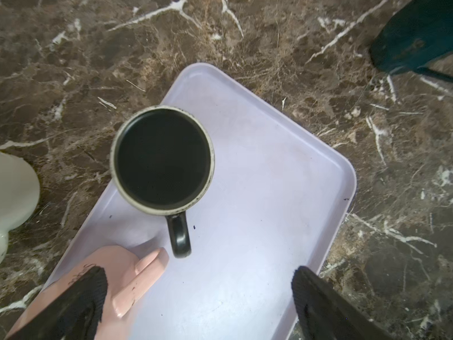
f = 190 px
If you slide a card upward over the picture from the bottom, which of the handle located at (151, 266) or the black mug disappears sooner?
Answer:
the handle
To slide the handle toward the centre of the photo, which side of it should I push, right or left?
Answer:
left
Suppose the picture is rotated 270 degrees counterclockwise. Is the handle then in the top or bottom half?
Answer:
top
